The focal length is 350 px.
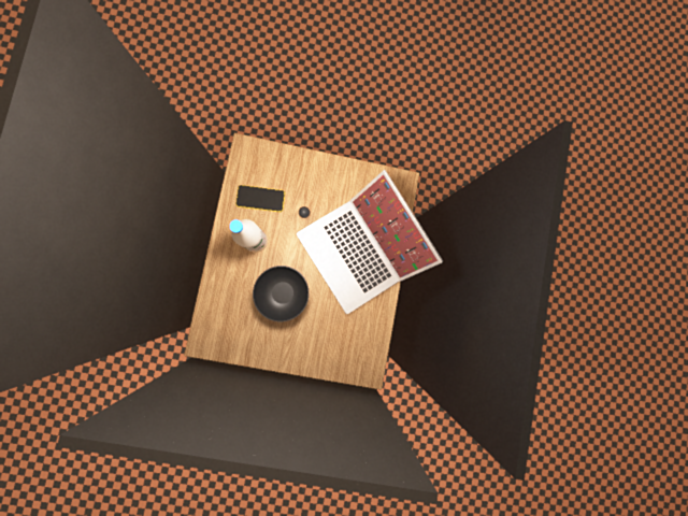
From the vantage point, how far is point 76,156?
741 mm

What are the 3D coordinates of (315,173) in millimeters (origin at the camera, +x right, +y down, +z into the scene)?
(-98, -289, 1200)

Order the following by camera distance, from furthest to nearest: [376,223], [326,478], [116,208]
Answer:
[376,223] > [116,208] > [326,478]

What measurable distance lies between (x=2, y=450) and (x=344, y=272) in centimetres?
209.4

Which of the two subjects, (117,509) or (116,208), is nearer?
(116,208)

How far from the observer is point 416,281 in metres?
1.684

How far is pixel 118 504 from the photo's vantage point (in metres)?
1.829

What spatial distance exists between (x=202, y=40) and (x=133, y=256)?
5.360 ft

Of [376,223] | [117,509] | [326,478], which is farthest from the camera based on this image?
[117,509]

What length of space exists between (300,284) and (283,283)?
6.0 cm

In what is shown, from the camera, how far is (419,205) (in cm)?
208.6

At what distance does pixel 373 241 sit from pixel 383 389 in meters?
1.140

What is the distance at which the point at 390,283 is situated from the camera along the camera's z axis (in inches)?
46.50

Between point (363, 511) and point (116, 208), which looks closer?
point (116, 208)

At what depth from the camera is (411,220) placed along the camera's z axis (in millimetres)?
1041

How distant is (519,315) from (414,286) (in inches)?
35.36

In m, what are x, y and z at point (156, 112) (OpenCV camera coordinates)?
(-0.543, -0.421, 1.014)

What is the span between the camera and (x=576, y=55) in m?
2.247

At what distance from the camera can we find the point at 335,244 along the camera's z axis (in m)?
1.176

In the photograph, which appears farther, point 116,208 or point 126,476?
point 126,476

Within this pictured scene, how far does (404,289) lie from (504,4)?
1.948 meters

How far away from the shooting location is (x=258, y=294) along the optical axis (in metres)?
1.123

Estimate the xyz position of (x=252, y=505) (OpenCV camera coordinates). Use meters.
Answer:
(-0.494, 1.331, 1.883)
